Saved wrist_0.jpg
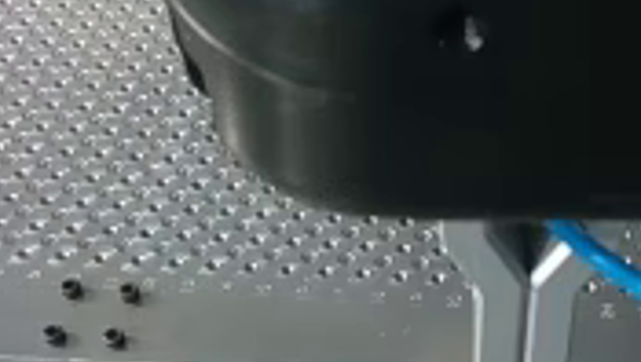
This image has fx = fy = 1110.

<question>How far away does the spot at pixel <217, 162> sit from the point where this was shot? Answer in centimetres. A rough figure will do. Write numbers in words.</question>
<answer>sixty-six centimetres</answer>
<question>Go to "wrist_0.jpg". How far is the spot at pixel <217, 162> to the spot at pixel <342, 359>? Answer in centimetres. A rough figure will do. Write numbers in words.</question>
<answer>sixteen centimetres</answer>
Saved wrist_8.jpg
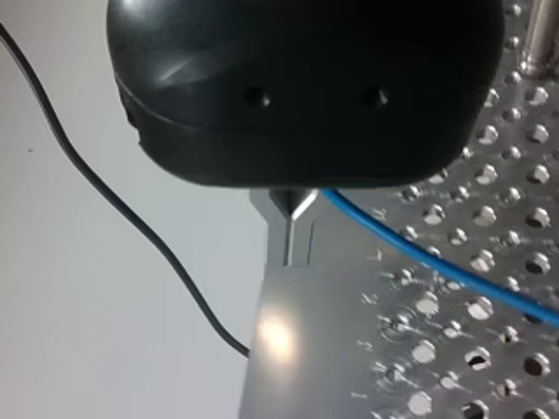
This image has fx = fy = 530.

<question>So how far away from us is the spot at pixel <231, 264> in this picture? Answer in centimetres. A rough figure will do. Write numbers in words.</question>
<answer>forty-nine centimetres</answer>
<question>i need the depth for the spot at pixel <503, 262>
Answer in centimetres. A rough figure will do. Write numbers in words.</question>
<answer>twenty-two centimetres</answer>
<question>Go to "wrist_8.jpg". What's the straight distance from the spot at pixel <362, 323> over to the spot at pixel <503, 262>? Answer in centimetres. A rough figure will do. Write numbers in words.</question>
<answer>six centimetres</answer>
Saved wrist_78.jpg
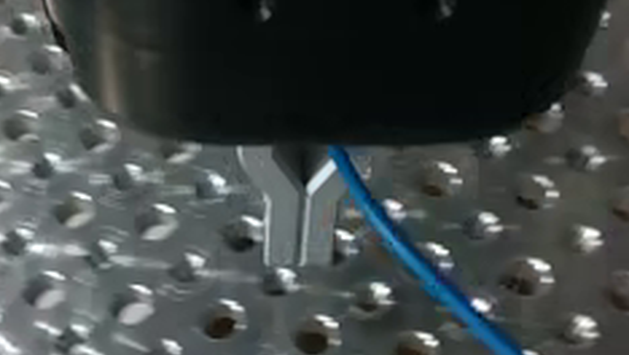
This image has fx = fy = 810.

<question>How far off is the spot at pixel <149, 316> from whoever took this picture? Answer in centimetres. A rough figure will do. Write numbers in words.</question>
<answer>seventeen centimetres</answer>
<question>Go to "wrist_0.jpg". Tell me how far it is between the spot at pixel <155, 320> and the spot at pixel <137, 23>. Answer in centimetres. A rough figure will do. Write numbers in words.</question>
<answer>twenty-six centimetres</answer>
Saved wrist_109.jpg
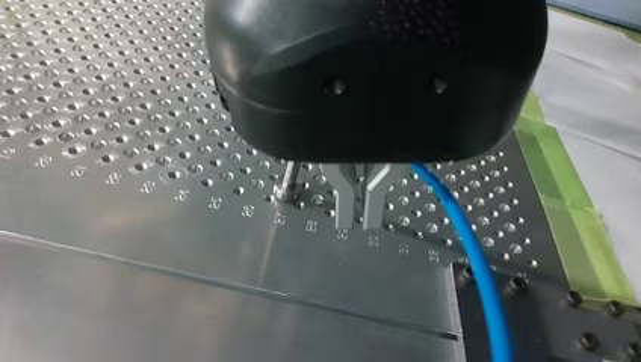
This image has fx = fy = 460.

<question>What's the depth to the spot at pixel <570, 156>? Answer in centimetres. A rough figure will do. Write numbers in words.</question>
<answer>forty-three centimetres</answer>
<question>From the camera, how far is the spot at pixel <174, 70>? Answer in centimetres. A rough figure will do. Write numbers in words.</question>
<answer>thirty-seven centimetres</answer>
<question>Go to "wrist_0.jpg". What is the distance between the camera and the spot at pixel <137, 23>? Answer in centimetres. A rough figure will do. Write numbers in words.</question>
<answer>seventy-six centimetres</answer>
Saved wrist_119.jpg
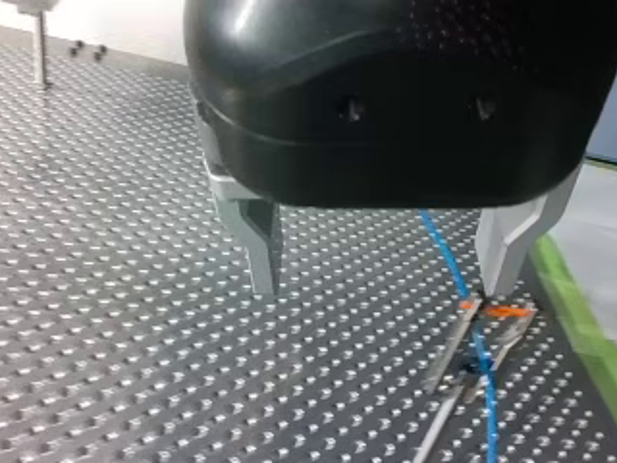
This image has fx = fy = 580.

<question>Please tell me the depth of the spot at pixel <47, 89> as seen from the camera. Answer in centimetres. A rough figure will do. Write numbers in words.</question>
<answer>sixty-eight centimetres</answer>
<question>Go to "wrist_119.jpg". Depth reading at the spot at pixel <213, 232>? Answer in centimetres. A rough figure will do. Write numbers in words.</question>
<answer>fifty-three centimetres</answer>
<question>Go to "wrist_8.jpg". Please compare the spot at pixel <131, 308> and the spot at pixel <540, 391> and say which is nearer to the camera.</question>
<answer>the spot at pixel <540, 391></answer>
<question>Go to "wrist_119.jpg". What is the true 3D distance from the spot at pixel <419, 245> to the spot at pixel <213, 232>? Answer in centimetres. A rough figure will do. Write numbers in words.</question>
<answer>twenty-one centimetres</answer>
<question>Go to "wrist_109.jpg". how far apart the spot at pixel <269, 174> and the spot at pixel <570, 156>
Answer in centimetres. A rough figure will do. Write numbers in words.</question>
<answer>twenty-nine centimetres</answer>
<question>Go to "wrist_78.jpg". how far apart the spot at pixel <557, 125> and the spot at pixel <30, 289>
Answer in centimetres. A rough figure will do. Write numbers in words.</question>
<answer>twelve centimetres</answer>
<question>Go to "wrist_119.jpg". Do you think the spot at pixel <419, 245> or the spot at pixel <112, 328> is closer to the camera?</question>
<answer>the spot at pixel <112, 328></answer>
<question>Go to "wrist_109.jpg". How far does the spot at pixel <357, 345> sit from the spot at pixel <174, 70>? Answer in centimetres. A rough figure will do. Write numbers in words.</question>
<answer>twenty-six centimetres</answer>
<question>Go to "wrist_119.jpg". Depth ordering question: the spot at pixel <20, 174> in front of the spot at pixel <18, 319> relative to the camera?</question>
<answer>no</answer>
